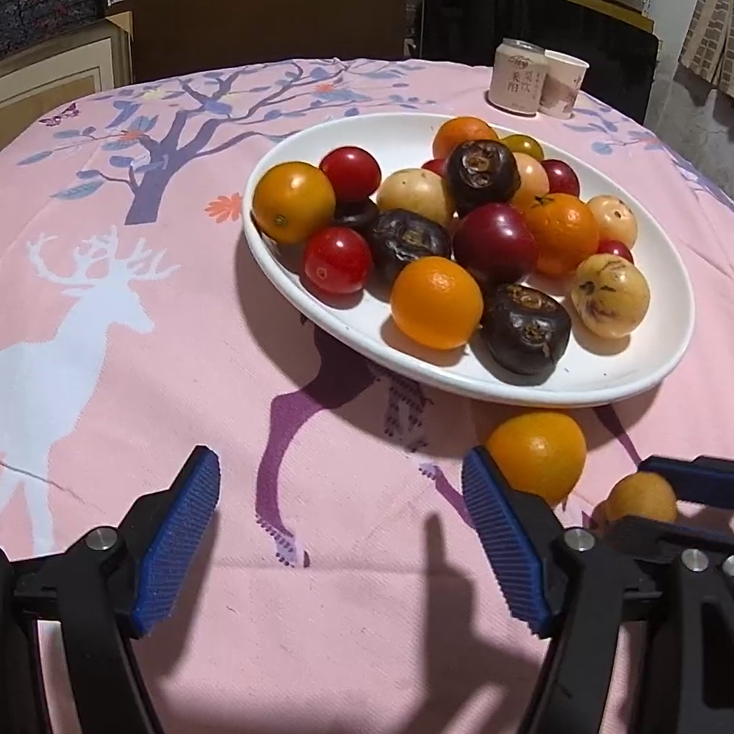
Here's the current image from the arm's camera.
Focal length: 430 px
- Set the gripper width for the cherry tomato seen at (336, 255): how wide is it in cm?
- 2.9cm
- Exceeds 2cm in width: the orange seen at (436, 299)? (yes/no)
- yes
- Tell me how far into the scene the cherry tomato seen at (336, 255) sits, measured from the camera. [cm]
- 17.6cm
